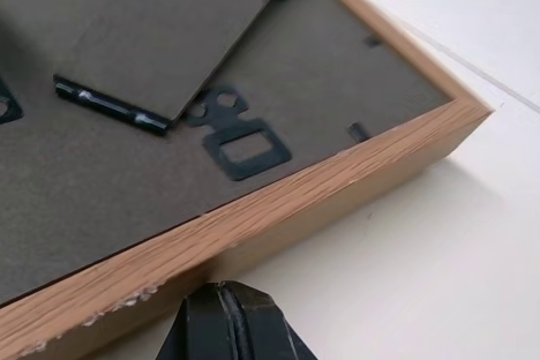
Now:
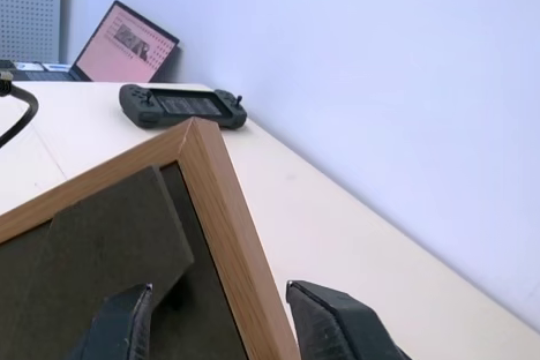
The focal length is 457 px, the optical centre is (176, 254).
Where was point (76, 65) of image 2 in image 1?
out of view
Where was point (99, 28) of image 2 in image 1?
out of view
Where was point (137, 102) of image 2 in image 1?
out of view
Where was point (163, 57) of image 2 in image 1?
out of view
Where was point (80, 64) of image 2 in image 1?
out of view
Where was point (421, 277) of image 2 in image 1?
out of view
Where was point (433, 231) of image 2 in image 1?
out of view
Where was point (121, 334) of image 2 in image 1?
on the gripper
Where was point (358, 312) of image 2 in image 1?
on the gripper
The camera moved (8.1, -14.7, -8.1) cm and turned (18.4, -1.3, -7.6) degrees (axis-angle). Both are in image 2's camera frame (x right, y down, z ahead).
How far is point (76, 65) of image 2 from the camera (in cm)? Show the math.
In image 1: out of view, so can't triangulate
Depth ≈ 115.7 cm
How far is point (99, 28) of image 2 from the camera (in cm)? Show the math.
In image 1: out of view, so can't triangulate
Depth ≈ 109.5 cm
